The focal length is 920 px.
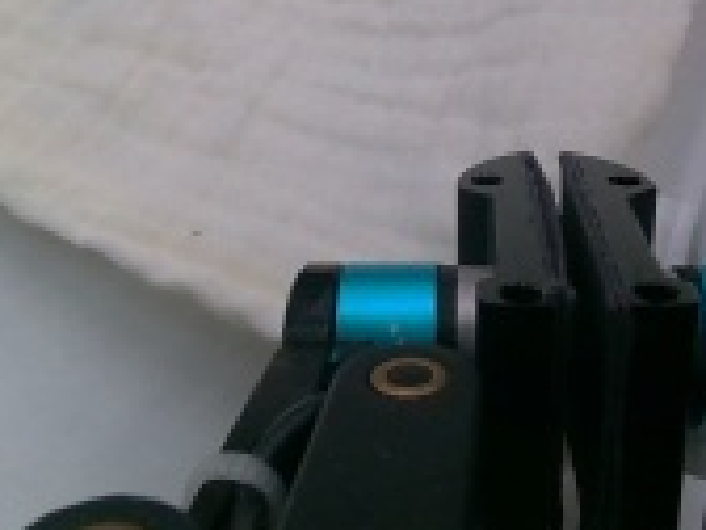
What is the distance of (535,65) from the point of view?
16.3 cm

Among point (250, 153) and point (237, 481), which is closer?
point (237, 481)

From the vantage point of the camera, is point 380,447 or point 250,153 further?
point 250,153

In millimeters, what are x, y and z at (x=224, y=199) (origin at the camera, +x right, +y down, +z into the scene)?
(-21, -11, 155)

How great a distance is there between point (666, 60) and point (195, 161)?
8.7cm

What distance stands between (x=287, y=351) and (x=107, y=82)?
9.8 centimetres

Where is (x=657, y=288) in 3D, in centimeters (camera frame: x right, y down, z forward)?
(2.7, 0.2, 7.9)

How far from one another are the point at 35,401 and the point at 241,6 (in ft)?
0.26

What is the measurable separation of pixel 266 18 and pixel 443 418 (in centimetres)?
12.1

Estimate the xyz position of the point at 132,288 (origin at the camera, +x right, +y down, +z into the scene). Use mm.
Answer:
(-34, 3, 148)

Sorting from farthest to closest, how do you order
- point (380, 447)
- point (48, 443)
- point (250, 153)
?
point (250, 153) → point (48, 443) → point (380, 447)

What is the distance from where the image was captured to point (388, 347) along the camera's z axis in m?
0.08

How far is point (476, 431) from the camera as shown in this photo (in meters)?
0.07

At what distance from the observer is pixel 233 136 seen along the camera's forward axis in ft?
0.53

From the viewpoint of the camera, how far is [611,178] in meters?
0.10

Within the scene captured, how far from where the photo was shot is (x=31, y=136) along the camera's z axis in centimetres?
16.3

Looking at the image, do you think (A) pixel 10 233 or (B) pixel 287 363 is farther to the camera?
(A) pixel 10 233

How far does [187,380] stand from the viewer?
0.462 feet

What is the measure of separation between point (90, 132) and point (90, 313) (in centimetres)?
3.4

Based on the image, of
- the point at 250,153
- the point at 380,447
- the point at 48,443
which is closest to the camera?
the point at 380,447

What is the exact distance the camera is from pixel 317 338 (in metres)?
0.09

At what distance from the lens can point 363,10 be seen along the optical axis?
0.17 metres

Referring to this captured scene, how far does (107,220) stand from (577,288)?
0.09 m
